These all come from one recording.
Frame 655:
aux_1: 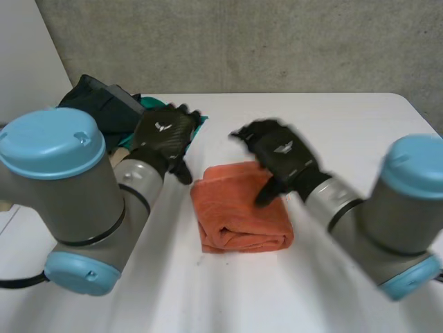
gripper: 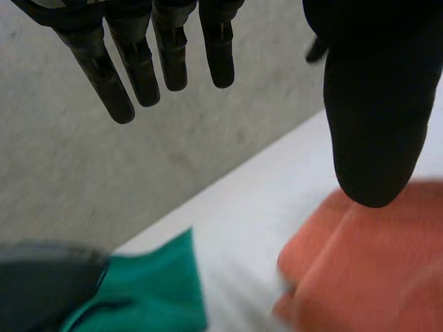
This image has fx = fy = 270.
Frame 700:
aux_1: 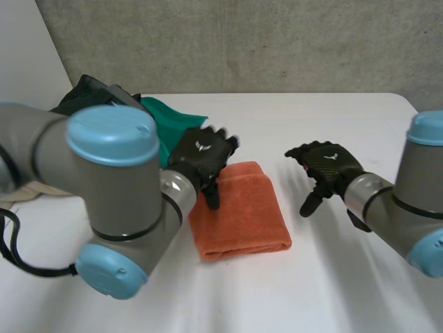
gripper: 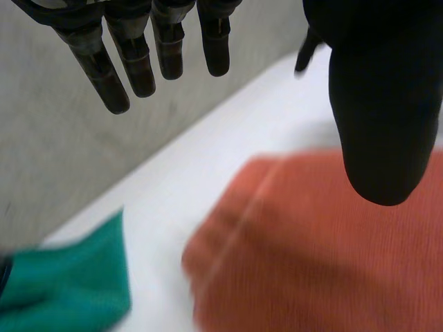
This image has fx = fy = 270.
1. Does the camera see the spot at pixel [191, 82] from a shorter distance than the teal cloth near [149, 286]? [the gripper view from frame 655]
no
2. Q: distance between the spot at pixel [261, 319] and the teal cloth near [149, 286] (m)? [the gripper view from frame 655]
0.197 m
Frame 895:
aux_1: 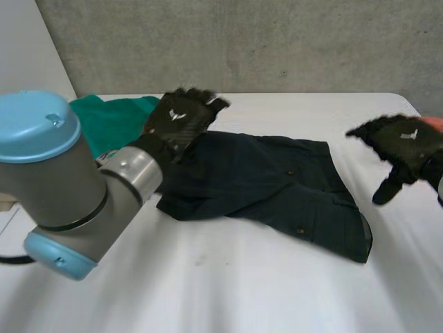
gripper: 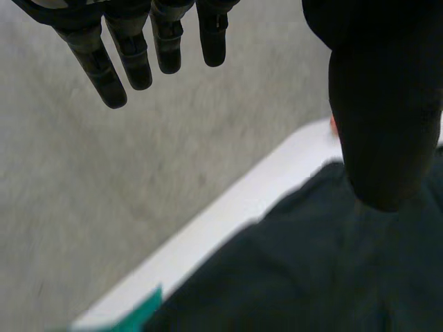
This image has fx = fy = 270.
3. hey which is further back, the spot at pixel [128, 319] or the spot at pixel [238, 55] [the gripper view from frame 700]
the spot at pixel [238, 55]
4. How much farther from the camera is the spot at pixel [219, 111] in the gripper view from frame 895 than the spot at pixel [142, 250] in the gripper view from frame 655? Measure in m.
0.243 m
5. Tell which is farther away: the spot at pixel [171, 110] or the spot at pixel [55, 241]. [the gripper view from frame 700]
the spot at pixel [171, 110]
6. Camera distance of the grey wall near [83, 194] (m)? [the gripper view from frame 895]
0.586 m
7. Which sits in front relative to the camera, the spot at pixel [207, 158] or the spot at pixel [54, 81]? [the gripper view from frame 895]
the spot at pixel [54, 81]
